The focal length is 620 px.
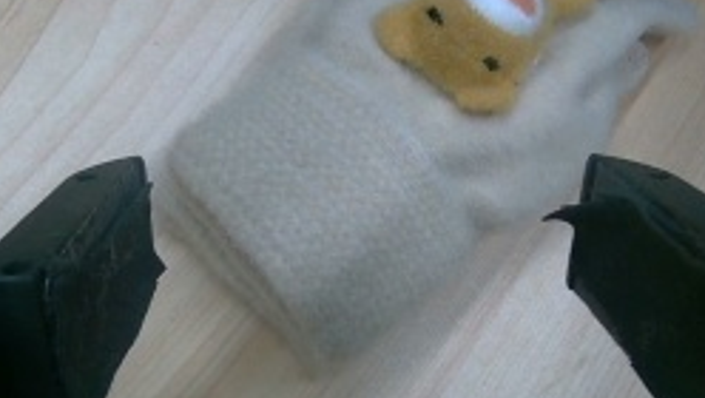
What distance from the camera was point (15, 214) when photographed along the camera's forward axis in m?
0.171

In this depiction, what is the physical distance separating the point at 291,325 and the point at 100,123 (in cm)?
8.7

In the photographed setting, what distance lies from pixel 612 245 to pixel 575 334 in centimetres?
10.2

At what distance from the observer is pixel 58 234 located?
0.077 meters

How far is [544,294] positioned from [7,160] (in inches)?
6.59

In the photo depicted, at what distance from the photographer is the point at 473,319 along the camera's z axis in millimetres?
187

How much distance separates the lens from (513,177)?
0.163m

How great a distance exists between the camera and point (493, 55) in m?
0.155

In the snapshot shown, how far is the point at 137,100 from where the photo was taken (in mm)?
189

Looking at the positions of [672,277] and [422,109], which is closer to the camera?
[672,277]

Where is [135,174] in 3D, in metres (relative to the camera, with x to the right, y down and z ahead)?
(-0.035, -0.004, 0.097)

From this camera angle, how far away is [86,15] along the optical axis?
19.6 cm

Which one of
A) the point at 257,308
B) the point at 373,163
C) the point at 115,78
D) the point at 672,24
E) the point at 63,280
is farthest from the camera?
the point at 672,24

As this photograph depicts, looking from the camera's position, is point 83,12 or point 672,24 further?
point 672,24

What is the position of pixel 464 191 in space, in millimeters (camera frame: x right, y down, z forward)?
(28, -2, 158)

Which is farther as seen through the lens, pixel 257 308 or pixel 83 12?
pixel 83 12

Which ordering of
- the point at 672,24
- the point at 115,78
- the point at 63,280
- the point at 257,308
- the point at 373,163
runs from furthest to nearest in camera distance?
the point at 672,24 → the point at 115,78 → the point at 257,308 → the point at 373,163 → the point at 63,280

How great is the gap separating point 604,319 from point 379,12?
0.100 meters

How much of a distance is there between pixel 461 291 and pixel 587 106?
0.215 feet

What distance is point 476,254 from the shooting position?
194 mm

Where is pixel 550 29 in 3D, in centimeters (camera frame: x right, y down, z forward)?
(5.3, -4.6, 17.0)

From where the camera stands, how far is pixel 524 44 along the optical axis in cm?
15.8

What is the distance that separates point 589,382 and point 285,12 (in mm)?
153
